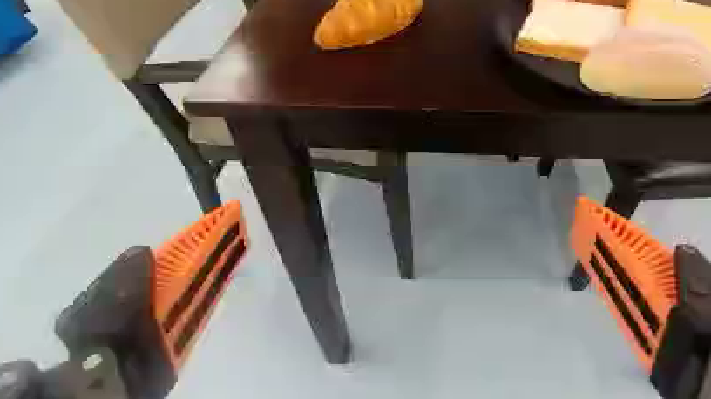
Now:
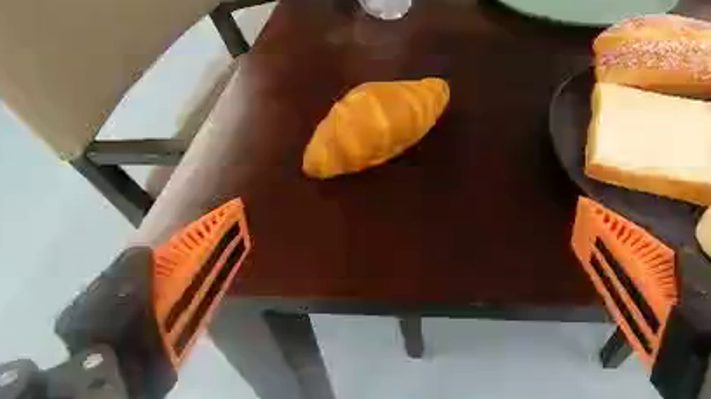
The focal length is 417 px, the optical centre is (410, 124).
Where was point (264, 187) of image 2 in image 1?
[286, 53]
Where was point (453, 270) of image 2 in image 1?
[414, 95]
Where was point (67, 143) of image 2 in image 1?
[123, 65]
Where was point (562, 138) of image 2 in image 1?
[501, 29]
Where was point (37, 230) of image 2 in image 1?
[74, 174]
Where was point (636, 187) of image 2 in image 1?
[548, 54]
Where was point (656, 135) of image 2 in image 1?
[567, 23]
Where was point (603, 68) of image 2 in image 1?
out of view
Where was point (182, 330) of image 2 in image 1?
on the gripper
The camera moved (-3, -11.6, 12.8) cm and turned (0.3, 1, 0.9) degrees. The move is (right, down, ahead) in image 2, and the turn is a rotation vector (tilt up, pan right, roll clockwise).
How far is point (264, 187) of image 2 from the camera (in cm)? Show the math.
In image 1: (286, 53)
Lens distortion: small
Without the rotation = (286, 53) rotated by (-0.3, -1, -0.9) degrees = (277, 57)
Disparity in y = 57 - 187 = -130 px
Pixels from centre = 57 - 124 = -67 px
Depth = (focal length * move down - pixels from centre * move ahead) / disparity = (417 * (-11.6) - (-67) * 12.8) / (-130) = (-4837.2 - (-857.6)) / (-130) = -3979.6 / (-130) = 30.6 cm
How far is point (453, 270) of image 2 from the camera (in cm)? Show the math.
In image 1: (414, 95)
Lens distortion: small
Without the rotation = (414, 95) rotated by (-0.3, -1, -0.9) degrees = (406, 97)
Disparity in y = 97 - 270 = -173 px
Pixels from centre = 97 - 124 = -27 px
Depth = (focal length * move down - pixels from centre * move ahead) / disparity = (417 * (-11.6) - (-27) * 12.8) / (-173) = (-4837.2 - (-345.6)) / (-173) = -4491.6 / (-173) = 26.0 cm
